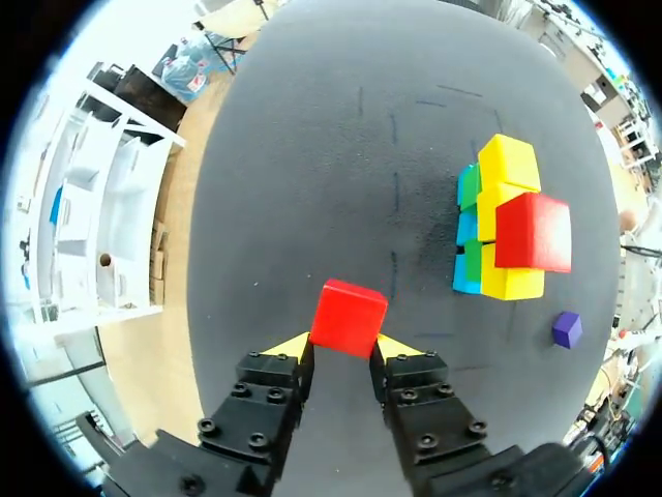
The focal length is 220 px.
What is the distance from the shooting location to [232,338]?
0.194 m

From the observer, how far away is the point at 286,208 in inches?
7.52

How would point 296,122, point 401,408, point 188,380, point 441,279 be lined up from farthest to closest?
point 188,380, point 296,122, point 441,279, point 401,408

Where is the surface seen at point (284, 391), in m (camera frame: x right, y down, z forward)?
(-0.019, 0.048, 0.062)

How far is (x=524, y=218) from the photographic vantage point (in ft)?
0.201

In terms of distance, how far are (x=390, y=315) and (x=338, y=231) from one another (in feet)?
0.277

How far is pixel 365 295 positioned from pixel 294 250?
110 millimetres

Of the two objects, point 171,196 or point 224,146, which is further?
point 171,196

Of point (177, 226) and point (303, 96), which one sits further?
point (177, 226)

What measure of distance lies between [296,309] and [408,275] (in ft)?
0.333

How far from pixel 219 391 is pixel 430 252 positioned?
0.921 feet

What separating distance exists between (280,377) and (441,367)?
0.058m

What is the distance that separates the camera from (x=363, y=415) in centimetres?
17.6

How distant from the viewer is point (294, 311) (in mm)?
187

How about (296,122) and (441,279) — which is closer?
(441,279)

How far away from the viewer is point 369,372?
0.178m

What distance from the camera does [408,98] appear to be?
0.182m

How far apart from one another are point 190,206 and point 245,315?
116.0 cm

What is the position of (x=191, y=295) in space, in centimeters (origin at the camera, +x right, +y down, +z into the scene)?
(-16.8, 4.8, 20.1)

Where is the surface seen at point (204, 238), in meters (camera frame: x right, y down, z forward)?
(-0.146, -0.016, 0.200)

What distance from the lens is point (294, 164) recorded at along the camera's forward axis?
19.2 cm

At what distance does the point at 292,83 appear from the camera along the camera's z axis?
19.7 centimetres

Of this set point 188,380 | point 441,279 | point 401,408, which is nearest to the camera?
point 401,408
